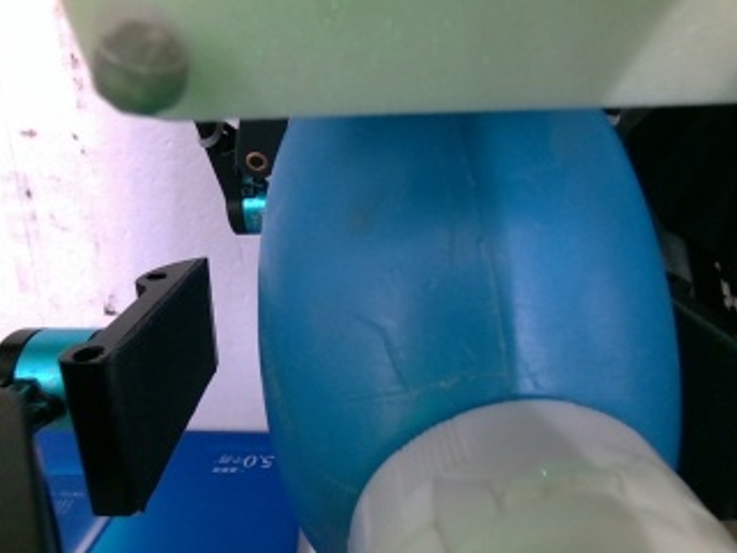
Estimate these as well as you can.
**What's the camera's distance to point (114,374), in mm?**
73mm

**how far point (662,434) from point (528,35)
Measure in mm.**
53mm

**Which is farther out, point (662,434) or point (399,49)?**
point (662,434)

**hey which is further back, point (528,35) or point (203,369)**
point (203,369)

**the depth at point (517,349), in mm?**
61mm

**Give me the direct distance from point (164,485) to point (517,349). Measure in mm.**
265mm

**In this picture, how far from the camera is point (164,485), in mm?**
268mm

